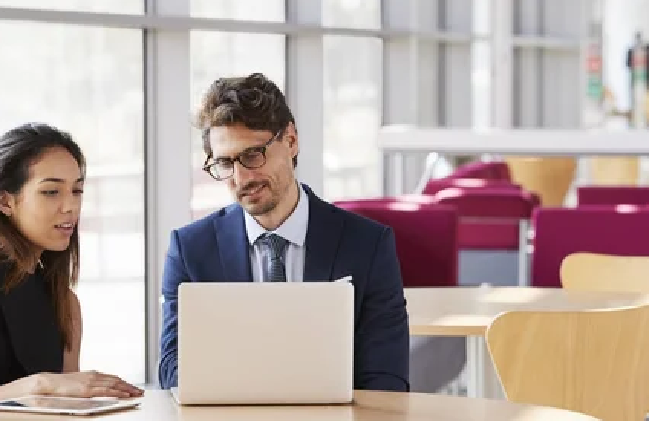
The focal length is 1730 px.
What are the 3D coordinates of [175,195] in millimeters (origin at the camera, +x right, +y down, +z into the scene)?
(-622, -64, 7192)

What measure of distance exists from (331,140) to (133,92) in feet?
10.2

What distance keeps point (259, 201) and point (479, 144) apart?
2668 mm

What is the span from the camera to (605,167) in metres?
15.9

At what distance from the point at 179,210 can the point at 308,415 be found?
13.7 ft

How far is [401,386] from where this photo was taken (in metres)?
3.69

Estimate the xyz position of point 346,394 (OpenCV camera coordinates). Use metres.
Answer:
(0.04, 0.34, 3.18)

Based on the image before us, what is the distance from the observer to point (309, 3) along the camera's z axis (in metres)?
8.85

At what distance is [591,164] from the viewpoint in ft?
60.5

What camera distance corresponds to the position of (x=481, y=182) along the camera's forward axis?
34.3 feet

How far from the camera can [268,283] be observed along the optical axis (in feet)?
10.0

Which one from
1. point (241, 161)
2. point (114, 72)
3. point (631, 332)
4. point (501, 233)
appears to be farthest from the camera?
point (501, 233)

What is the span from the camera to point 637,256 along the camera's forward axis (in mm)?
6695

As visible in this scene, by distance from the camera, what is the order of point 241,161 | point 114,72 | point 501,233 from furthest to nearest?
point 501,233
point 114,72
point 241,161

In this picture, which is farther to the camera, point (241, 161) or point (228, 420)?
point (241, 161)

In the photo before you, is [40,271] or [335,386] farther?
[40,271]

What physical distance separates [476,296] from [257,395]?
231 centimetres

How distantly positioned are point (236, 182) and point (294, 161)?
0.21 meters

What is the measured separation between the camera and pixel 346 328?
307 cm

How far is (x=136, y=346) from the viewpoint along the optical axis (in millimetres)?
7164

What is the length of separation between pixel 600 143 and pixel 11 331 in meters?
2.83

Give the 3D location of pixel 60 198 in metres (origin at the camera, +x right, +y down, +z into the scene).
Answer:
(-0.57, -0.03, 3.72)
